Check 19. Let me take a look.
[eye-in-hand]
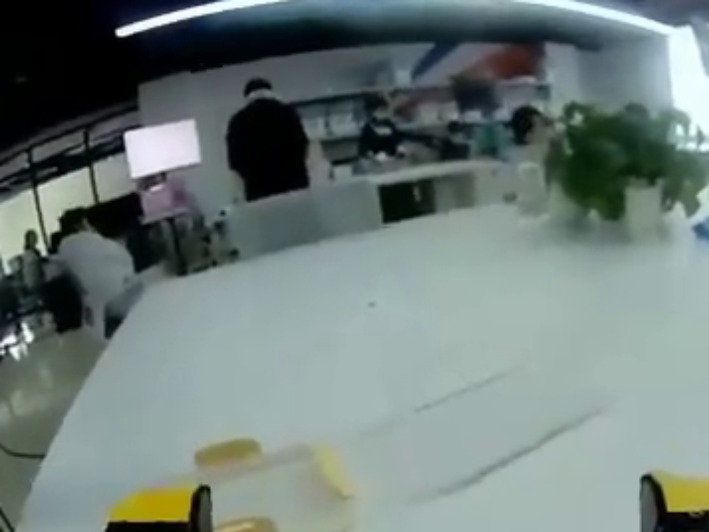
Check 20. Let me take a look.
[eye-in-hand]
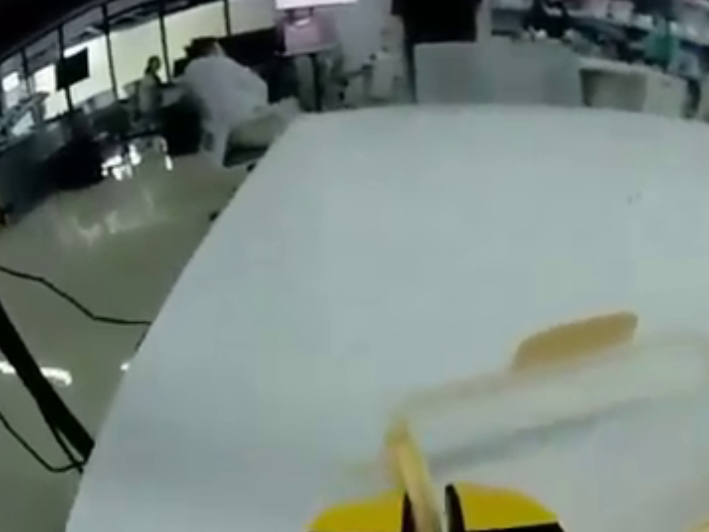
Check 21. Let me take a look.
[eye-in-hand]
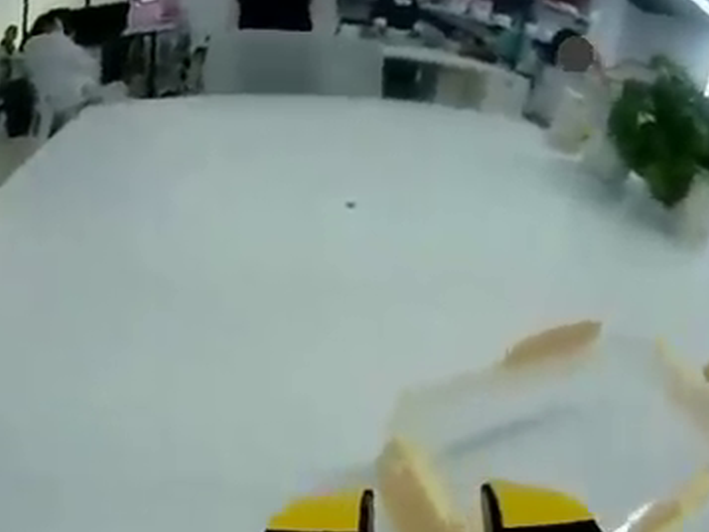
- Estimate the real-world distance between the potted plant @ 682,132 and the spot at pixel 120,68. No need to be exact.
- 405 centimetres
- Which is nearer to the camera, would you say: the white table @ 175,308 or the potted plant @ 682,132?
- The white table
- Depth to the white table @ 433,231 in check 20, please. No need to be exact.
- 41 centimetres
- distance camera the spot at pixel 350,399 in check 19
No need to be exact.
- 42 centimetres
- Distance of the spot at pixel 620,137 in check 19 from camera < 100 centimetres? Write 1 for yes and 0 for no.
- 1
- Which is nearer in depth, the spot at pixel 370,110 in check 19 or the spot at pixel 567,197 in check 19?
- The spot at pixel 567,197 in check 19
